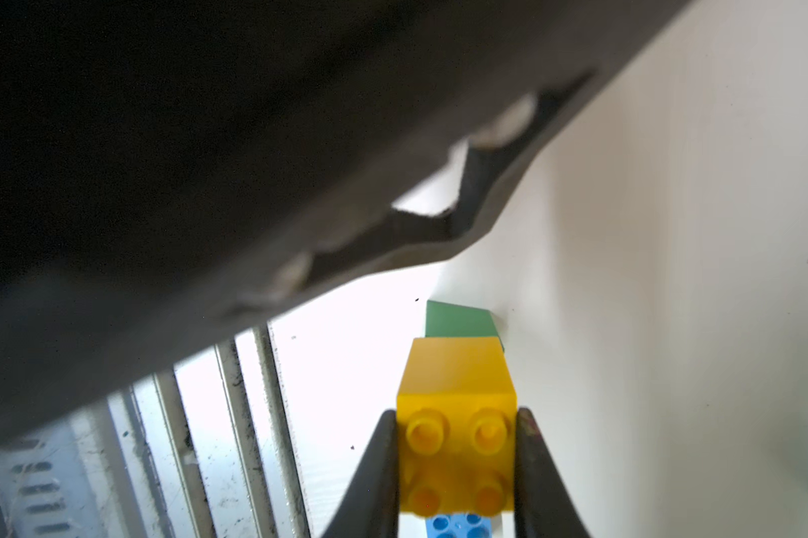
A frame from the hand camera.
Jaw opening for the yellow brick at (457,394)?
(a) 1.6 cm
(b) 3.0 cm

(b)

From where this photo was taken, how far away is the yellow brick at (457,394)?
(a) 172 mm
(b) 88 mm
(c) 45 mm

(b)

